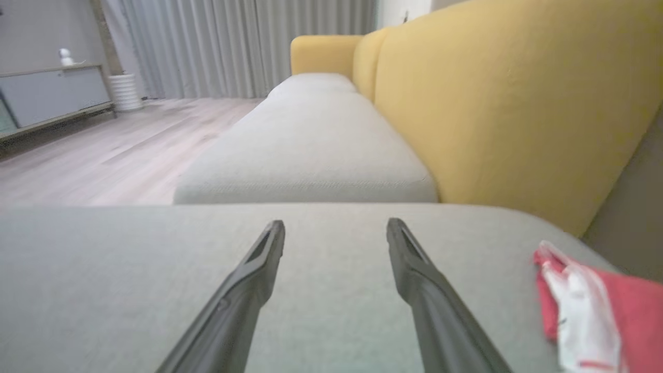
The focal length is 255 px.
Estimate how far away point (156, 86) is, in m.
3.260
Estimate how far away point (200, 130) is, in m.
2.040
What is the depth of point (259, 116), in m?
0.874
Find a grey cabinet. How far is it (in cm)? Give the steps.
Pixel: (51, 93)
Edges: (52, 71), (57, 117)
Size in pixels = √((57 - 52)² + (117 - 71)²) = 46 px
Physical size ≈ 34.3 cm
Distance from the camera = focal length · physical size / size in pixels = 255 · 34.3 / 46 = 190.1 cm
